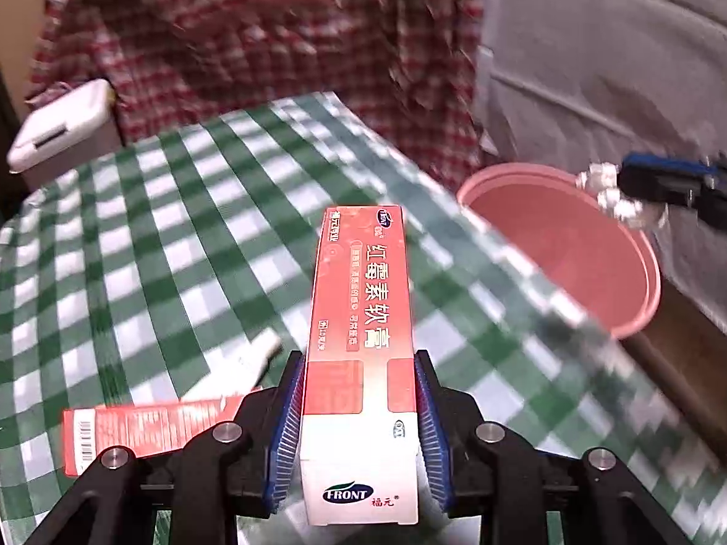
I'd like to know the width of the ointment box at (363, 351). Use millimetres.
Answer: about 33 millimetres
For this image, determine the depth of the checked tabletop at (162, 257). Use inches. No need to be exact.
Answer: about 11 inches
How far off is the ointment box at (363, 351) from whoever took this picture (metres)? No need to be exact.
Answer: about 0.11 metres
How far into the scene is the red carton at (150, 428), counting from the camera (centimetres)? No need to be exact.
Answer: about 15 centimetres
